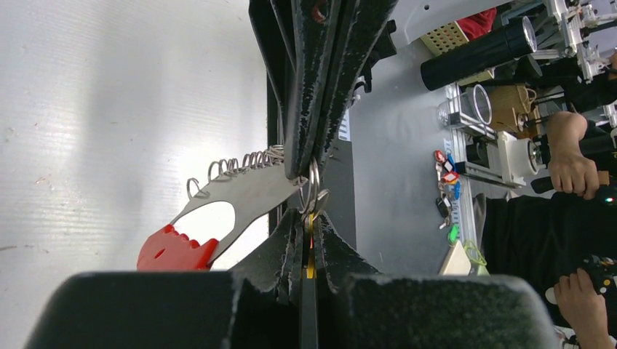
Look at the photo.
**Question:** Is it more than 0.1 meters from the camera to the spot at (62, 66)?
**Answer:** yep

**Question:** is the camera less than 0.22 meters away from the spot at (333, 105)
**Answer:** yep

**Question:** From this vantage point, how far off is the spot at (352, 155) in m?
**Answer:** Somewhere near 0.510 meters.

